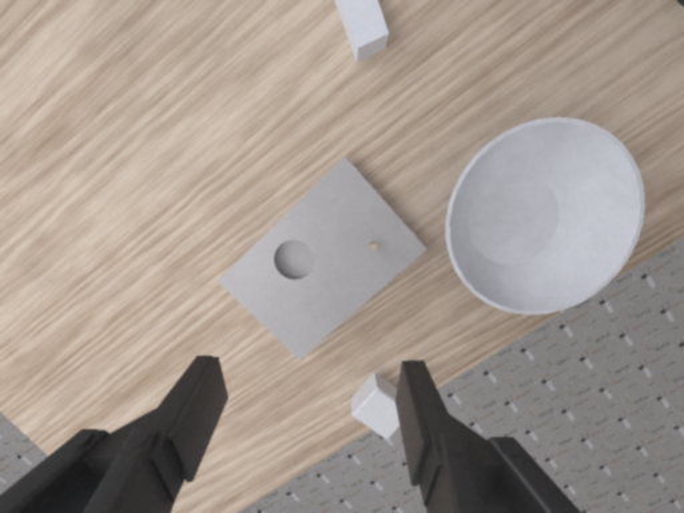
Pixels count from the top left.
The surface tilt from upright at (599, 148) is 28 deg.
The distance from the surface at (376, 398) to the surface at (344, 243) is 5 in.
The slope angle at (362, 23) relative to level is 0 deg.
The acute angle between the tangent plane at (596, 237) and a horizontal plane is 52 deg.
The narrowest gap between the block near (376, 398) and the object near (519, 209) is 4 in.
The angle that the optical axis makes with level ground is 80 deg.
